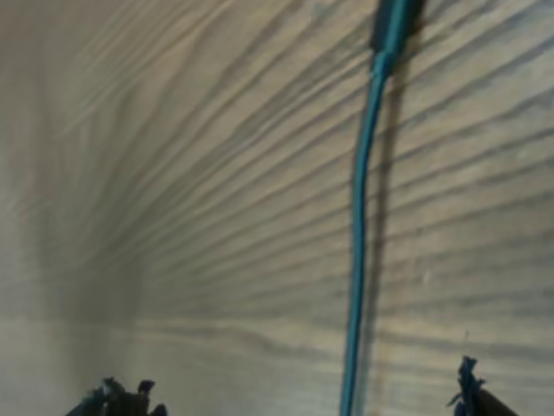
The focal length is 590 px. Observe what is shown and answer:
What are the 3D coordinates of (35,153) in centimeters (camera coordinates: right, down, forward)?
(-17.2, -3.9, 42.9)

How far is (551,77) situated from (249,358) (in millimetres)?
188

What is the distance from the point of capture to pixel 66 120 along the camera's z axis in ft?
1.202

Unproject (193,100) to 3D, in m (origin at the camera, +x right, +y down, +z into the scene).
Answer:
(-0.035, -0.045, 0.250)

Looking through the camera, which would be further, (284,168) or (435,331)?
(284,168)

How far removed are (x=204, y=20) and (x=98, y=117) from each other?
125 millimetres

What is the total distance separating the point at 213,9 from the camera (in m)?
0.222

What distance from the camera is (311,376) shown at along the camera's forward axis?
0.782 ft

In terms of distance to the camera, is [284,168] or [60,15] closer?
[284,168]

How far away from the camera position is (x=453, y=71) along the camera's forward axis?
15.0 centimetres

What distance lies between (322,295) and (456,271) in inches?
2.46

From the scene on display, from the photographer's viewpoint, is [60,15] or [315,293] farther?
[60,15]

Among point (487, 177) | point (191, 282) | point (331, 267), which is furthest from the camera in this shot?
point (191, 282)

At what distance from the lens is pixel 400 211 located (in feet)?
0.583

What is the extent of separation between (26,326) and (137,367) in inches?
10.34

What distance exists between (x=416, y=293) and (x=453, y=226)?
0.092 feet

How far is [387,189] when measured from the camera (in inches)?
7.06

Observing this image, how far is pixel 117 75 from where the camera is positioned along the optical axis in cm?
29.7

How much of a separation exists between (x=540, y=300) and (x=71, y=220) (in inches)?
13.00

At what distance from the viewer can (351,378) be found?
8.31 inches

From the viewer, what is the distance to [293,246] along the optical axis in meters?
0.223

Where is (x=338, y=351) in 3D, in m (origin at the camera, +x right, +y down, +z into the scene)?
(0.023, 0.054, 0.220)

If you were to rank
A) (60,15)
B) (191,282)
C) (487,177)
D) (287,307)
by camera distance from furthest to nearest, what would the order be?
(60,15)
(191,282)
(287,307)
(487,177)
